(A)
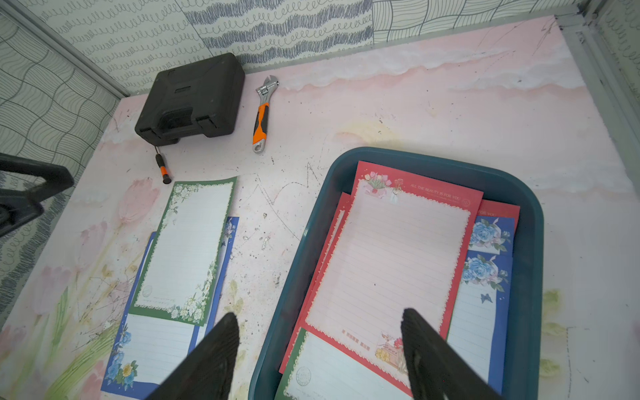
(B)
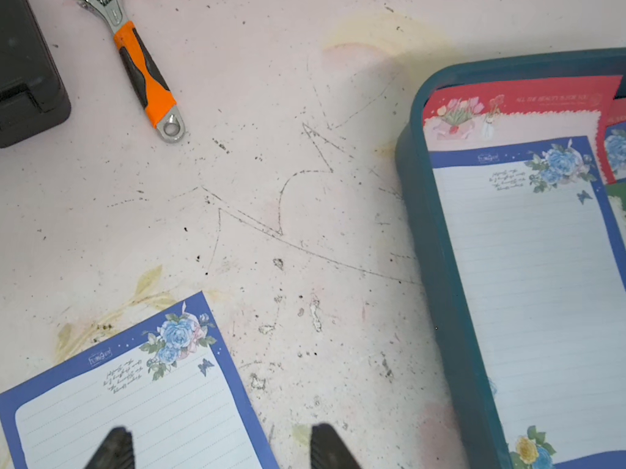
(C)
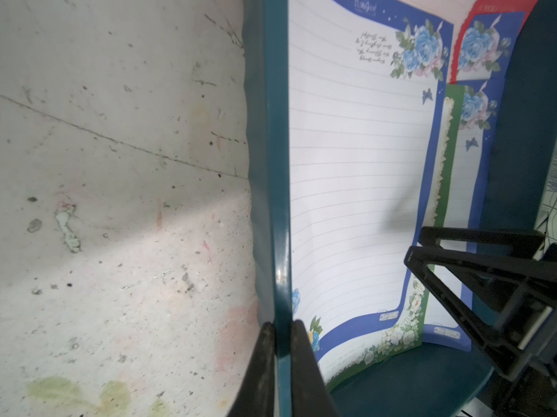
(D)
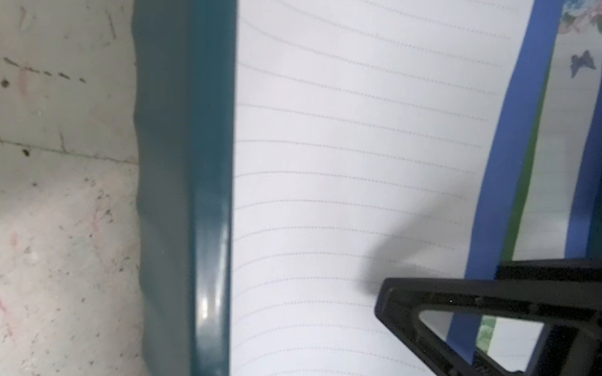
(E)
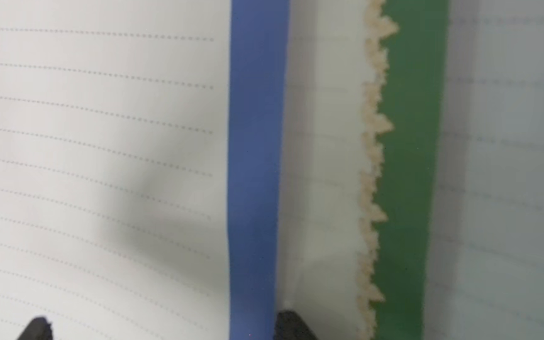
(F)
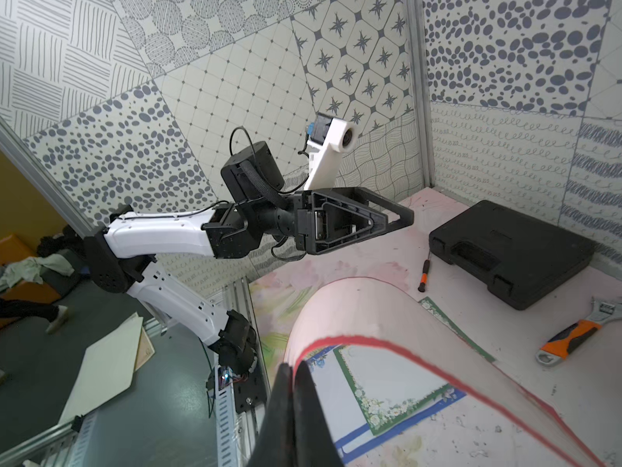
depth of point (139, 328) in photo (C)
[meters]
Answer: approx. 0.140m
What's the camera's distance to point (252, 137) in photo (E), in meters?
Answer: approx. 0.091m
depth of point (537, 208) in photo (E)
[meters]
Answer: approx. 0.081m
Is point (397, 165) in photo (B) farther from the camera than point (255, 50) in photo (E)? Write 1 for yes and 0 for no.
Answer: 1
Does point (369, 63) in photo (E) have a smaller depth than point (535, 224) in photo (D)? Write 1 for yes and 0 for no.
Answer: 1
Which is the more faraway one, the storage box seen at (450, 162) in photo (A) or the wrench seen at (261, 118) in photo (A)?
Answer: the wrench
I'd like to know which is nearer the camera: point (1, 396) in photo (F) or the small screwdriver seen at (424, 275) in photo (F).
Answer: the small screwdriver seen at (424, 275) in photo (F)
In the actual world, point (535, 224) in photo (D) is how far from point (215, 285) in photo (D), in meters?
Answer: approx. 0.205m
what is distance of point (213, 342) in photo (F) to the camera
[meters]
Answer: approx. 0.542m
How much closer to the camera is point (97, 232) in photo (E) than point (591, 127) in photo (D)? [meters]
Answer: 0.132m
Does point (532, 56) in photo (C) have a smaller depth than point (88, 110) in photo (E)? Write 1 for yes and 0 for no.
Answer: 0
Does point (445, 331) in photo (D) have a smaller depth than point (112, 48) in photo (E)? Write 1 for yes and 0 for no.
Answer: 0
